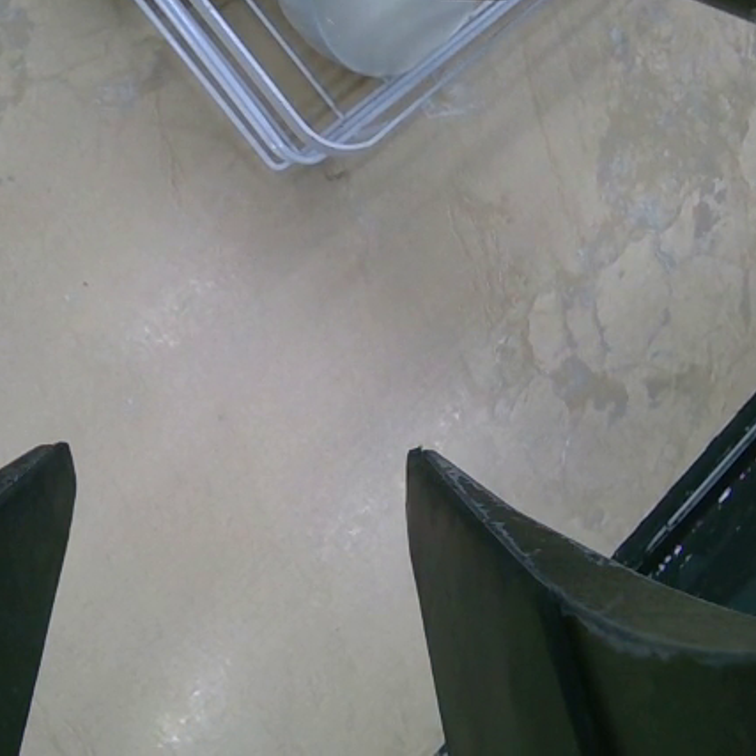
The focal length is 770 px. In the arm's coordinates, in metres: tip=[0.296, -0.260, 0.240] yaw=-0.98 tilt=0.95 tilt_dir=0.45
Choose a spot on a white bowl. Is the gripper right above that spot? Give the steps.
White bowl: pixel (372, 20)
Where the gripper would land: (167, 429)
Gap right in the image: about 0.087 m
Gap up in the image: about 0.189 m
Image right, in the arm's axes = (cos(yaw), sin(yaw)) = (cos(-0.98), sin(-0.98)) = (0.557, -0.830)
Image up, in the arm's axes = (-sin(yaw), cos(yaw)) = (0.830, 0.557)
Move = gap right * image right + gap up * image up = 0.087 * (0.557, -0.830) + 0.189 * (0.830, 0.557) = (0.205, 0.033) m
Goal = tip + move = (0.296, -0.260) + (0.205, 0.033) = (0.501, -0.227) m
Distance to move = sqrt(0.205^2 + 0.033^2) = 0.208 m
Lined up (within 0.02 m)? 0.208 >= 0.02, so no
